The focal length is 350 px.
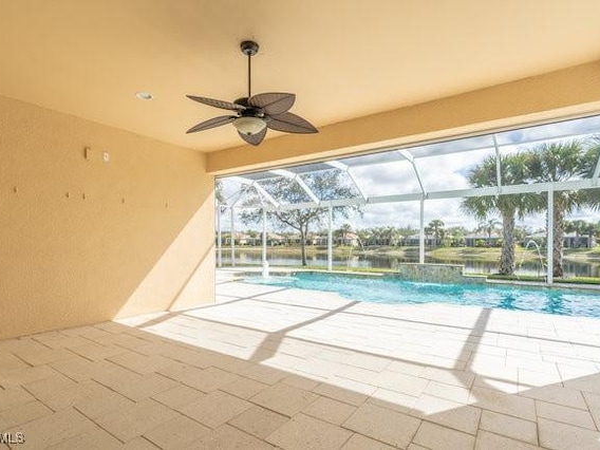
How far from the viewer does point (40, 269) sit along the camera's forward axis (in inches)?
152

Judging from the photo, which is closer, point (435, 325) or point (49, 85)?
point (49, 85)

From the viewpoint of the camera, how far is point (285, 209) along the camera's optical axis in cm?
1074

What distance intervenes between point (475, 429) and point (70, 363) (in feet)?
10.4

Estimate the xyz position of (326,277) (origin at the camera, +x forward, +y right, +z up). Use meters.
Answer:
(10.73, 0.82, -1.61)

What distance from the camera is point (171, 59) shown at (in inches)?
112

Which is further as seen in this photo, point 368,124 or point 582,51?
point 368,124

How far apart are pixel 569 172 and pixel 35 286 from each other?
10581mm

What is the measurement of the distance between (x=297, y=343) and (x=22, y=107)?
3.95 meters

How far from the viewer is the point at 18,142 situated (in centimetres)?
369

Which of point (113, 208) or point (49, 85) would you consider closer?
point (49, 85)

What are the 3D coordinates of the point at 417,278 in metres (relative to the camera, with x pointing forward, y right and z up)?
(9.24, 3.09, -1.40)

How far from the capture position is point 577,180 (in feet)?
24.5

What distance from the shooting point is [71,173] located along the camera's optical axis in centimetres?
416

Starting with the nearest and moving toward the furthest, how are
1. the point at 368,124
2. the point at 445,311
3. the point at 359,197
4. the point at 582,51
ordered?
the point at 582,51
the point at 368,124
the point at 445,311
the point at 359,197

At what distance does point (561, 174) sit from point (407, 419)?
8.88m

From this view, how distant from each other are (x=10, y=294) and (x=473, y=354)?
477cm

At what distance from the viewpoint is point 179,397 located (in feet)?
7.84

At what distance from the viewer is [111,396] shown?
2389 millimetres

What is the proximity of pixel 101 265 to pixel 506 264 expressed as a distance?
10.1m

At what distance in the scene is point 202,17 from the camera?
2.29 metres

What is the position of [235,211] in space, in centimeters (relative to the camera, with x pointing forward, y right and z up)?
(1244, -235, 47)

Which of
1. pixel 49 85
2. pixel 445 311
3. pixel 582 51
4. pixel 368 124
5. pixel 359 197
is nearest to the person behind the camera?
pixel 582 51
